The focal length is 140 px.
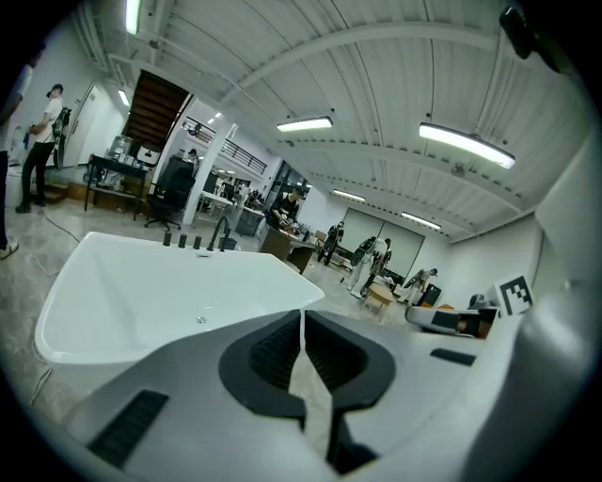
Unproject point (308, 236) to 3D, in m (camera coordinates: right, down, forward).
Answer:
(0.150, -0.063, 2.290)

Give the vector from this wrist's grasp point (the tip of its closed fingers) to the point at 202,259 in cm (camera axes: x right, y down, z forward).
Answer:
(-66.8, 7.5, 75.7)

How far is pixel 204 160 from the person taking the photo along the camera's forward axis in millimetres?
2509

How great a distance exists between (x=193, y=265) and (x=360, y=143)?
3.200 m

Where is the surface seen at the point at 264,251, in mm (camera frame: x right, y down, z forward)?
(-536, 176, 2202)

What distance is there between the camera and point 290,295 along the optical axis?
113.3 cm

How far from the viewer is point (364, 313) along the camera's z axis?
244.6cm

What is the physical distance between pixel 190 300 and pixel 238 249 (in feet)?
6.657

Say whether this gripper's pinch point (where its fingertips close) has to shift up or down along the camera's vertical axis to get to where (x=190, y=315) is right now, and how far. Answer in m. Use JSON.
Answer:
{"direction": "down", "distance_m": 0.462}

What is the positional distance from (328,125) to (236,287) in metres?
2.489

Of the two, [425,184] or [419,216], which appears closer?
[425,184]

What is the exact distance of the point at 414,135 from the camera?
146.4cm

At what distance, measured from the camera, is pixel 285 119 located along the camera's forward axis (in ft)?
8.188

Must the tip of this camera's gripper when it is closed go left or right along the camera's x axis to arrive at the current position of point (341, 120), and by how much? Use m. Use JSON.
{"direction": "right", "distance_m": 0.727}

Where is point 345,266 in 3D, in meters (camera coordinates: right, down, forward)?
(1.996, 1.118, 5.837)

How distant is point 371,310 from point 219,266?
3.036 meters

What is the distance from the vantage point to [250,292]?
110.3cm

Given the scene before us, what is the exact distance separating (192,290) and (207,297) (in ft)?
0.422

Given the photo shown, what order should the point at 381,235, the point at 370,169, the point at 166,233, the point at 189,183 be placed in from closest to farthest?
the point at 166,233 < the point at 189,183 < the point at 370,169 < the point at 381,235

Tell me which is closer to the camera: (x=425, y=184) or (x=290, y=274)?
(x=290, y=274)

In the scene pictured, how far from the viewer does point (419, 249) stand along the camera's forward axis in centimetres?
432.3

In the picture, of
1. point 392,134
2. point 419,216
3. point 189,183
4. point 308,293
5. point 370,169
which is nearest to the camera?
point 308,293

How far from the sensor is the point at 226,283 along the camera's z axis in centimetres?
97.5

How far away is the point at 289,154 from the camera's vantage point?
13.483 feet

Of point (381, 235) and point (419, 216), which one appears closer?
point (419, 216)

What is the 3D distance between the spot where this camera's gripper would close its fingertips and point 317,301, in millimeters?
984

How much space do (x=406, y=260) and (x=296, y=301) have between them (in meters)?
5.406
